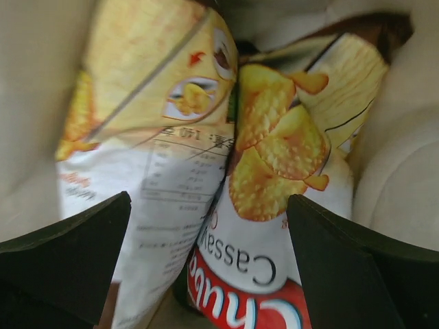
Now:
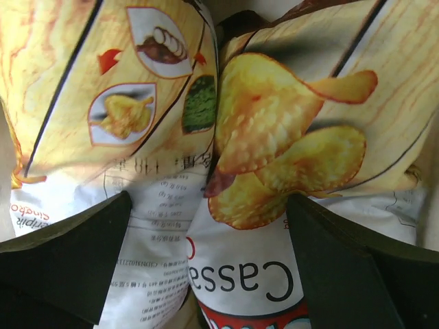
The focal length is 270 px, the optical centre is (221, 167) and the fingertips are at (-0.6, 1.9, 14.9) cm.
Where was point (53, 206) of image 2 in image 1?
[97, 172]
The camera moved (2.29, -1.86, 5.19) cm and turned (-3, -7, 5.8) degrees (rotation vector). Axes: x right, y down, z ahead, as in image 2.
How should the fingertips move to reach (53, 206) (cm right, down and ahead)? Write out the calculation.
Match in image 1: (97, 172)
Lens distortion: small
Corrected for the turn = (97, 172) rotated by (3, 7, -5.8) degrees = (135, 168)
Disparity in x = 135 - 53 = 82 px
Pixels from centre = 135 - 221 = -86 px
Depth = (focal length * move right - pixels from centre * move ahead) / disparity = (270 * 2.29 - (-86) * 5.19) / 82 = (618.3 - (-446.34)) / 82 = 1064.64 / 82 = 13.0 cm
Right of the camera = (x - centre x) * depth / focal length = (53 - 221) * 13.0 / 270 = -8.1 cm
Down from the camera = (y - centre y) * depth / focal length = (206 - 167) * 13.0 / 270 = 1.9 cm
Offset = (right, down, depth) - fingertips = (-8.1, 1.9, 13.0) - (-0.6, 1.9, 14.9) = (-7.5, 0.0, -1.9) cm
If I closed now, would that point be between the fingertips? no
